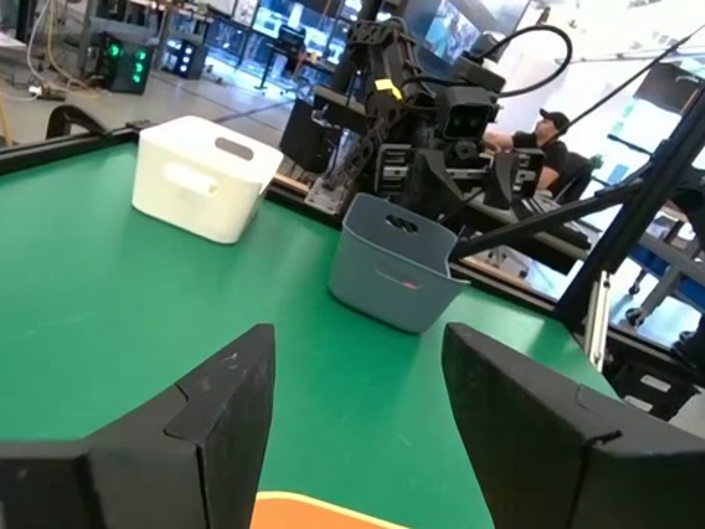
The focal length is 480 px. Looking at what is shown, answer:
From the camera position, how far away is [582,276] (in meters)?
0.746

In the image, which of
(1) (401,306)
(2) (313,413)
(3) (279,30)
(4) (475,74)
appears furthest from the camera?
(3) (279,30)

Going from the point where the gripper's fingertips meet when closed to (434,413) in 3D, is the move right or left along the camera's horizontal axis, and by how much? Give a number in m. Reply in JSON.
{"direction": "right", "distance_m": 0.068}

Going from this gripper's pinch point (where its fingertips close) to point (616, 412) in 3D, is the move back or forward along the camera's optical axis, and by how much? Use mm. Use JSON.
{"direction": "back", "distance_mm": 41}

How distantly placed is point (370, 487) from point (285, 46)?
513.7cm

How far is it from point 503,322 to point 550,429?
631mm

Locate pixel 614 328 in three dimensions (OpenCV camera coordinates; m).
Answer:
(0.422, 0.104, 0.802)

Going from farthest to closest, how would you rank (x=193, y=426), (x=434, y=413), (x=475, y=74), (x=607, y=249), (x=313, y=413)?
1. (x=607, y=249)
2. (x=475, y=74)
3. (x=434, y=413)
4. (x=313, y=413)
5. (x=193, y=426)

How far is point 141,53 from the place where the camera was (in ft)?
14.606

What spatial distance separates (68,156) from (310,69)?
473.1cm

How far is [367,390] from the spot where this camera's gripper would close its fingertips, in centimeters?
30.2

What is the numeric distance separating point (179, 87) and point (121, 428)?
18.865 ft

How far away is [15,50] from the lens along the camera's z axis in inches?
148.14

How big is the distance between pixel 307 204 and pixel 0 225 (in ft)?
1.392

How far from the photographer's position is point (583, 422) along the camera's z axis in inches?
2.57

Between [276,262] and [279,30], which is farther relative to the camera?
[279,30]

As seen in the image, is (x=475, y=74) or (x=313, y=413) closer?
(x=313, y=413)

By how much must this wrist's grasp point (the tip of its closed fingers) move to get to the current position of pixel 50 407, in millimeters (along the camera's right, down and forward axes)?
(-169, 60, 140)

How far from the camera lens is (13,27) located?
3863 millimetres

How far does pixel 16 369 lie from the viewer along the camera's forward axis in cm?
26.1

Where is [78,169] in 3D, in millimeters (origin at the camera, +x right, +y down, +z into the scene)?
(-323, -112, 534)

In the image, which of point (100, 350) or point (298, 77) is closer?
point (100, 350)

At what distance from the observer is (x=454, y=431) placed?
1.311ft

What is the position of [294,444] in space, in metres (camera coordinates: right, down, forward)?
(-0.039, 0.118, 0.309)

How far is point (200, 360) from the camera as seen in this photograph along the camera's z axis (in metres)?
0.340

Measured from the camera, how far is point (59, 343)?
0.294 m

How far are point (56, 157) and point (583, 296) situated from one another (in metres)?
0.749
